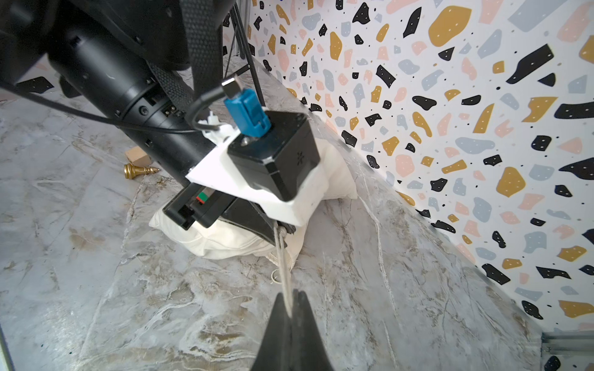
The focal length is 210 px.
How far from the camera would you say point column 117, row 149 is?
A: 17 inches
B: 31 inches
A

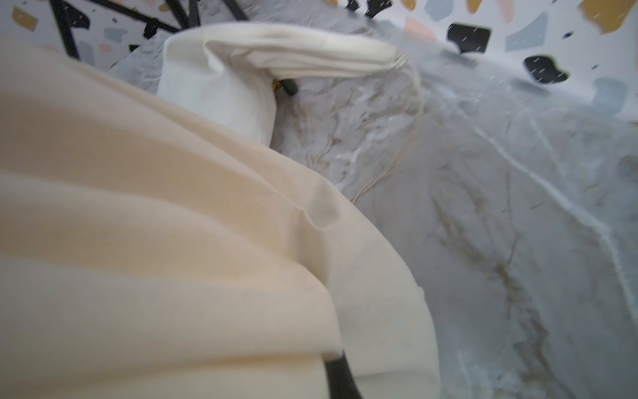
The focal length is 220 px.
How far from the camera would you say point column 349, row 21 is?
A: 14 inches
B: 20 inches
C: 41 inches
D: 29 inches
A

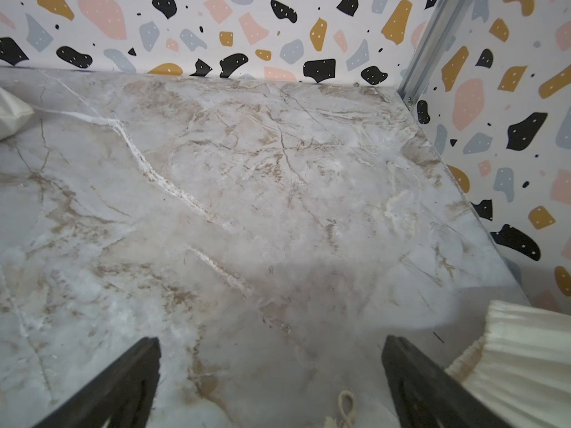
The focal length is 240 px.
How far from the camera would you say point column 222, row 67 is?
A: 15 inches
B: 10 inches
A

